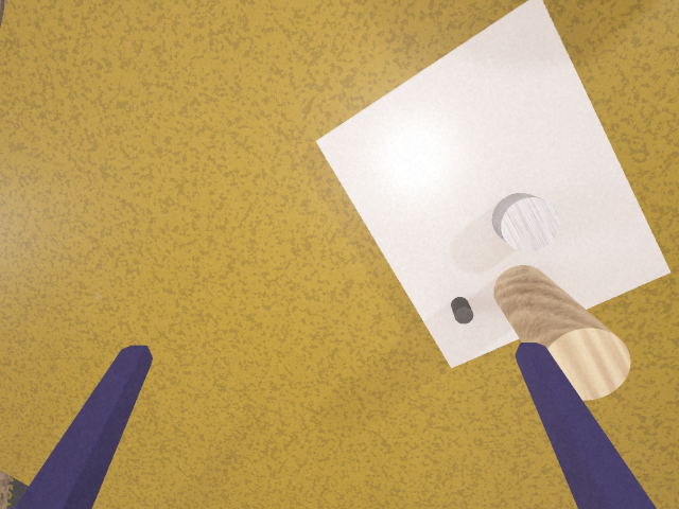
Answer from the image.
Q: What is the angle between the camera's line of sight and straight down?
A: 17 deg
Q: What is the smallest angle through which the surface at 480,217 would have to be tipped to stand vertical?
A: 90 deg
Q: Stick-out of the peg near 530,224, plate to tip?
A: 17 mm
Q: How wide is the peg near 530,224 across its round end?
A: 23 mm
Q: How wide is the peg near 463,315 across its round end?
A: 8 mm
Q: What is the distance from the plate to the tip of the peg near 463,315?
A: 13 mm
